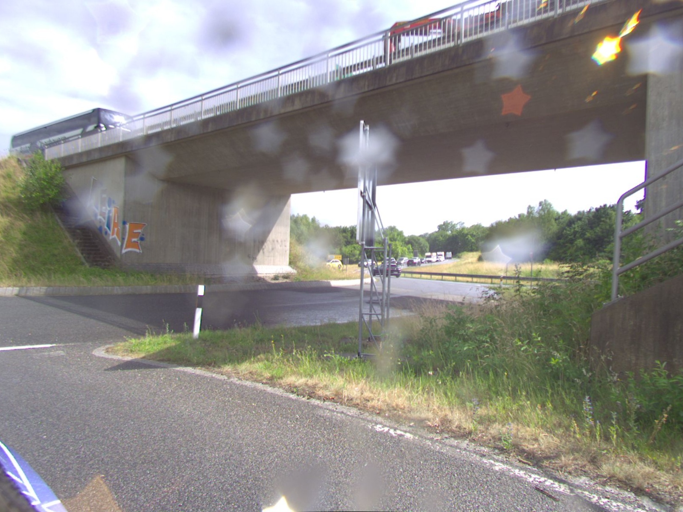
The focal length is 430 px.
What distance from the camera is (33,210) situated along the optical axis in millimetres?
20557

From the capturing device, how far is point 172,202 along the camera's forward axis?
22.8 metres

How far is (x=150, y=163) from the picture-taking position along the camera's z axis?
20.7m

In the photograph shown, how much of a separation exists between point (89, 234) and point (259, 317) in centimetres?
1480

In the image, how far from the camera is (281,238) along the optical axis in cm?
2903

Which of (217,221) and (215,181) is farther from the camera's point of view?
(217,221)

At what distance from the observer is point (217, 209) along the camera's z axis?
25.0m

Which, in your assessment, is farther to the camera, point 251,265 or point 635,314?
point 251,265

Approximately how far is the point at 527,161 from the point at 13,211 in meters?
23.2

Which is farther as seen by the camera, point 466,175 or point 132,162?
point 132,162

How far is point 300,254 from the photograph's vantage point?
31.0 meters

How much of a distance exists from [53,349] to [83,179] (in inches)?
762

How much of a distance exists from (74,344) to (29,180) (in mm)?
17254

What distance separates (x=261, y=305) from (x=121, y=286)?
5.85 meters

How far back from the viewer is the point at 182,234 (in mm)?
23338

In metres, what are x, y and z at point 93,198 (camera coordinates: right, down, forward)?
(-12.97, -2.93, 22.69)

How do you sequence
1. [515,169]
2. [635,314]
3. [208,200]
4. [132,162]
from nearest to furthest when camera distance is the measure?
[635,314] → [515,169] → [132,162] → [208,200]

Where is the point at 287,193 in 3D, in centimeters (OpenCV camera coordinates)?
(-328, -375, 2630)

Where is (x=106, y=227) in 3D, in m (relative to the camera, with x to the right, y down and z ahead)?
(-11.80, -1.42, 21.80)

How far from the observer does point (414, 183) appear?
21.8 metres

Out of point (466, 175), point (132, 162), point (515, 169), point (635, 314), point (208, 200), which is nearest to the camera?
point (635, 314)

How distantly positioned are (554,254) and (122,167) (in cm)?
6386

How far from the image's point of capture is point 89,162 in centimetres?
2232
